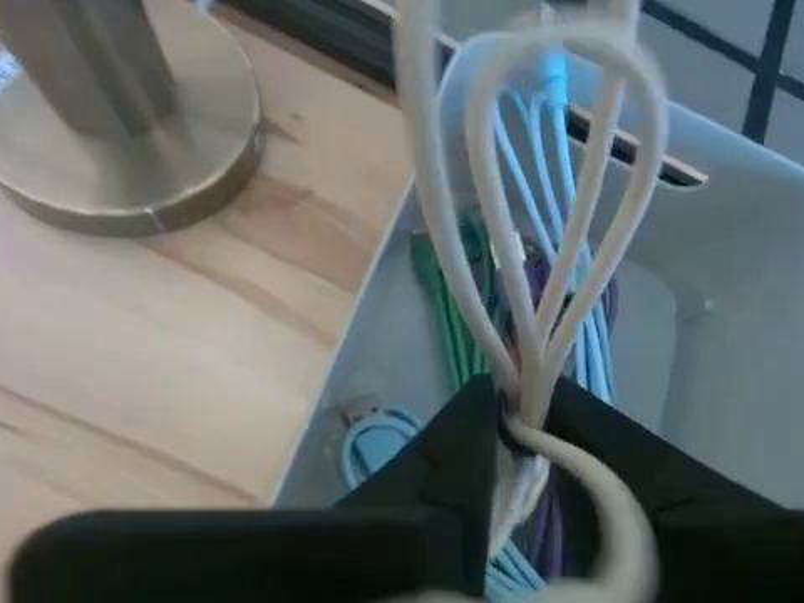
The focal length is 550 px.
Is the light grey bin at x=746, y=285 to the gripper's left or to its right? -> right
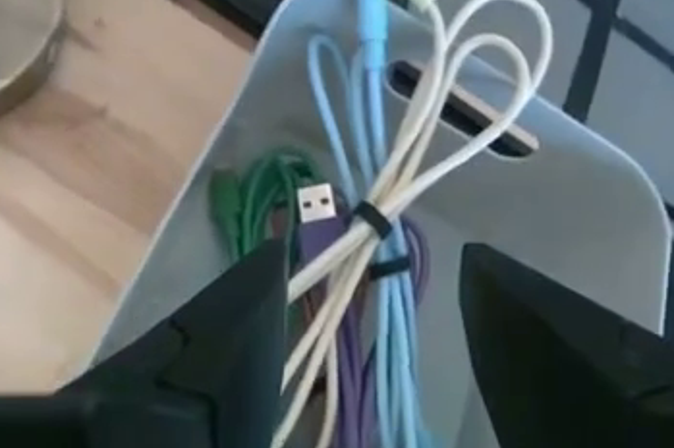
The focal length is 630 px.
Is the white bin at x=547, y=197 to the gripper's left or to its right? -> right
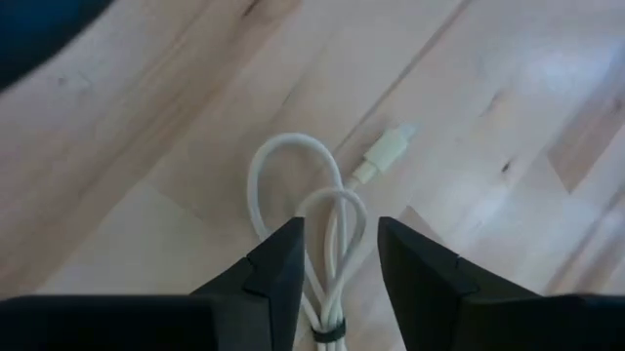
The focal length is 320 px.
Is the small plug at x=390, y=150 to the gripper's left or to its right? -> right
